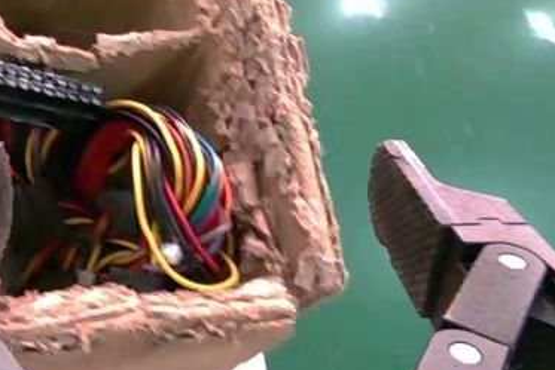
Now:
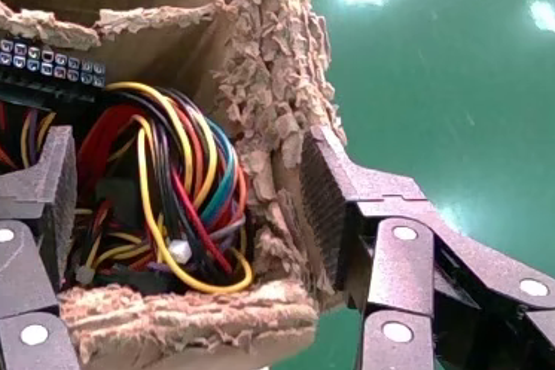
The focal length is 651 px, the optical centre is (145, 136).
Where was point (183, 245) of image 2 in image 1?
[175, 249]
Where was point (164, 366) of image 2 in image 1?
[158, 355]
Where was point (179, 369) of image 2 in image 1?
[172, 357]
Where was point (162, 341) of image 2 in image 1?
[155, 332]
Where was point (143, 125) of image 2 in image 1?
[137, 140]
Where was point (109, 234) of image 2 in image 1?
[108, 240]
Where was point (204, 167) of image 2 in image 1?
[192, 177]
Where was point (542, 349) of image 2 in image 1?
on the gripper
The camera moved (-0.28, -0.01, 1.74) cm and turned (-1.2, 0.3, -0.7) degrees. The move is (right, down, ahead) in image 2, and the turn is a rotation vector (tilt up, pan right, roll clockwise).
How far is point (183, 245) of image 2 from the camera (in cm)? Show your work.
In image 1: (175, 249)
Lens distortion: small
Without the rotation = (175, 249) rotated by (1.2, -0.3, 0.7) degrees = (170, 235)
Parallax in x = 170 − 183 = -13 px
Pixels from centre = 170 − 145 = 25 px
Depth = (focal length × move right − pixels from centre × move ahead) / parallax = (651 × (-0.28) − 25 × 1.74) / (-13) = (-182.28 − 43.5) / (-13) = -225.78 / (-13) = 17.4 cm
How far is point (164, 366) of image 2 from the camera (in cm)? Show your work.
In image 1: (158, 355)
Lens distortion: small
Without the rotation = (158, 355) rotated by (1.2, -0.3, 0.7) degrees = (152, 340)
Parallax in y = 340 − 366 = -26 px
Pixels from centre = 340 − 136 = 204 px
Depth = (focal length × move down − pixels from centre × move ahead) / parallax = (651 × (-0.01) − 204 × 1.74) / (-26) = (-6.51 − 354.96) / (-26) = -361.47 / (-26) = 13.9 cm
